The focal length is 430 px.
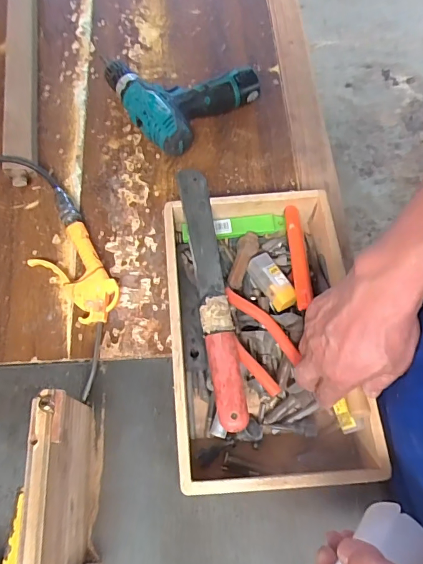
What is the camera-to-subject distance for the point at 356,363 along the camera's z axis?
0.365 metres

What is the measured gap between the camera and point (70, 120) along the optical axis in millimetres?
661

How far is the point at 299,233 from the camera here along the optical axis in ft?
1.686

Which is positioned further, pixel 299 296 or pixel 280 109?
pixel 280 109

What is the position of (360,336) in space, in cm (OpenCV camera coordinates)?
(12.2, 4.5, 35.6)

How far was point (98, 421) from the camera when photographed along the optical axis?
0.478 metres

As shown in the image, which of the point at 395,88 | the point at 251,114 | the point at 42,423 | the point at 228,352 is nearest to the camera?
the point at 42,423

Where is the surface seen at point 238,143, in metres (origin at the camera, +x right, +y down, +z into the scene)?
(0.041, -0.211, 0.656)

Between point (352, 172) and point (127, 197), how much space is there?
137.9 centimetres

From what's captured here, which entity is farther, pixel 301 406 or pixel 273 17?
pixel 273 17

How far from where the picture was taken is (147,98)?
0.618 m

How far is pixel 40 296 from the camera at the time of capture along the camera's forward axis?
1.780 ft

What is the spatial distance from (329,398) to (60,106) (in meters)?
0.598

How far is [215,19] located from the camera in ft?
2.590

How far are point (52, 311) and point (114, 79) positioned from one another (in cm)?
37.4

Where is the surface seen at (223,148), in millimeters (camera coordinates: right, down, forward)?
(17, -202, 647)

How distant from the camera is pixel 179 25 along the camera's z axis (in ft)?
2.550

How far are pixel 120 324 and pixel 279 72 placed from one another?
51.1cm

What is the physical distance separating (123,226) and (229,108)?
0.258 meters

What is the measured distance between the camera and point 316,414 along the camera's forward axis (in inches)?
18.50

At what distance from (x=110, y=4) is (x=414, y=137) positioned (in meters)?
1.503

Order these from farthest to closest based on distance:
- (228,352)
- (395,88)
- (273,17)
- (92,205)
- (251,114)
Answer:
(395,88) → (273,17) → (251,114) → (92,205) → (228,352)

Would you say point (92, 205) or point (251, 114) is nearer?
point (92, 205)
